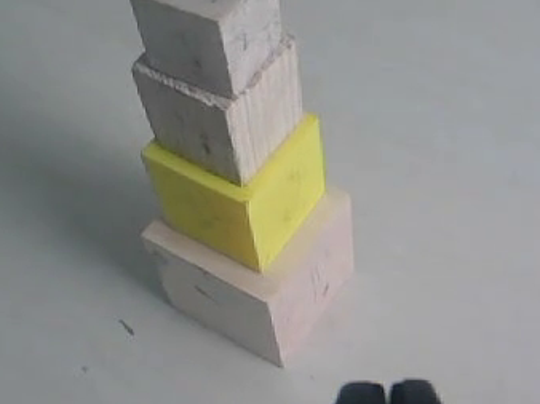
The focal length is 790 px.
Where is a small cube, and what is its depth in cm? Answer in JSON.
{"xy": [205, 3], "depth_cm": 28.8}
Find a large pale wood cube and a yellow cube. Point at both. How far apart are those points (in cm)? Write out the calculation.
Large pale wood cube: at (229, 136), depth ≈ 32.3 cm
Yellow cube: at (246, 221), depth ≈ 35.9 cm
Difference in the image plane ≈ 3.5 cm
Depth difference = 35.9 − 32.3 = 3.6 cm
Straight-line distance = √(difference in the image plane² + depth difference²) = √(3.5² + 3.6²) = 5.0 cm
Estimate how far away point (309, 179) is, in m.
0.396
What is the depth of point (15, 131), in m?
0.565
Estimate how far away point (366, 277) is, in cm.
48.8
